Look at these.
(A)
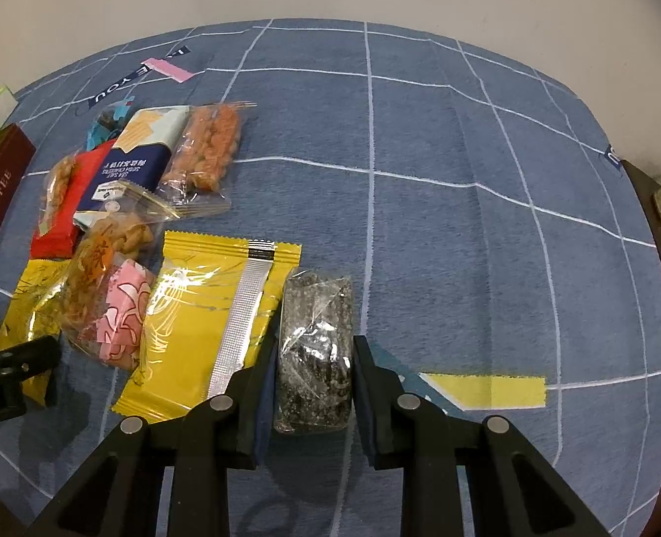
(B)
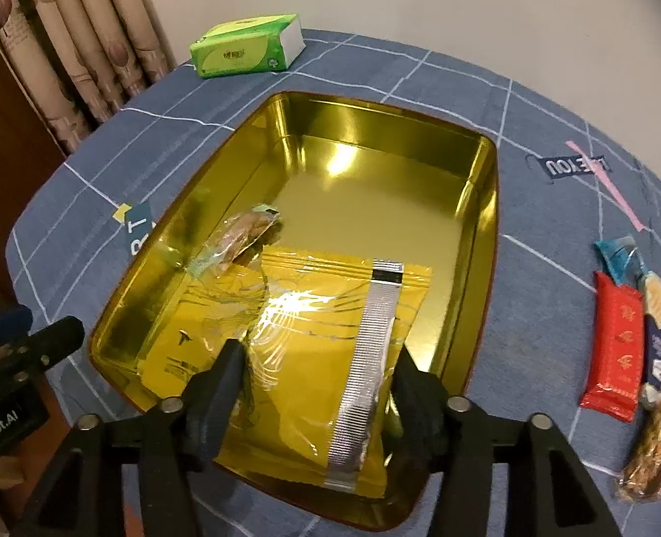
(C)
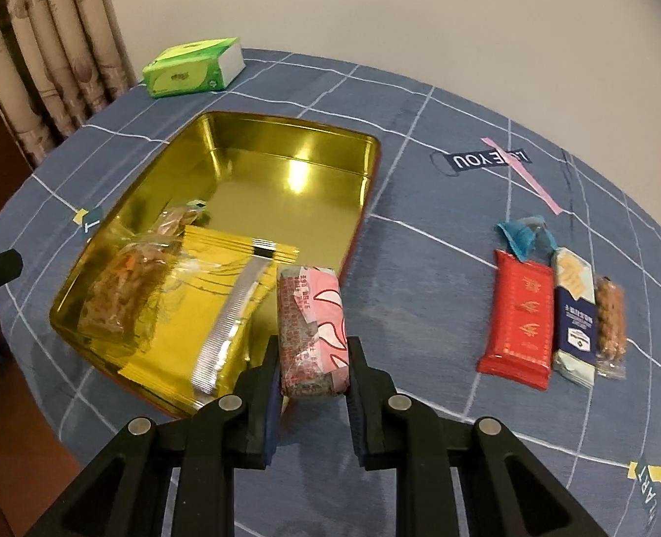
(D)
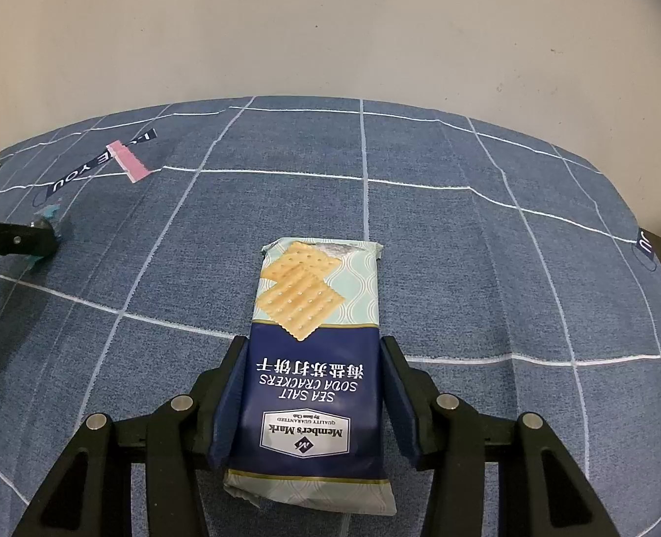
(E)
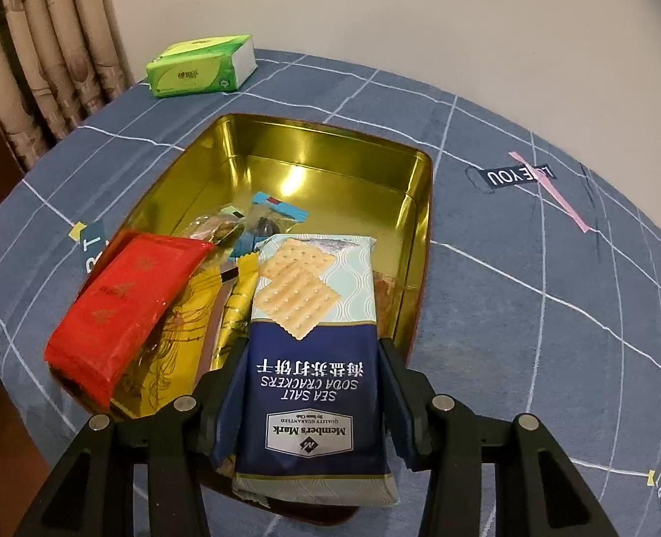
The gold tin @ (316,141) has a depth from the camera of 22.8 cm.
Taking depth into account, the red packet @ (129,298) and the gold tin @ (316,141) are 17.8 cm apart.
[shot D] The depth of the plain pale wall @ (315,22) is 24.6 cm.
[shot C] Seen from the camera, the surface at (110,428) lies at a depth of 14.7 cm.
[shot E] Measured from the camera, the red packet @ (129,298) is 12.8 cm away.
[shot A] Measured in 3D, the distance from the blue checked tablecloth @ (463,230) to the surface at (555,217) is 9.5 cm.
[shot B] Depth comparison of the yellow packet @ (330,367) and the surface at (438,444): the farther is the yellow packet @ (330,367).
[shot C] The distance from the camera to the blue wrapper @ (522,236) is 22.6 cm.
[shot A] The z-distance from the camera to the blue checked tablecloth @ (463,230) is 17.1 cm.
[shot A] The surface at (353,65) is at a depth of 24.5 cm.
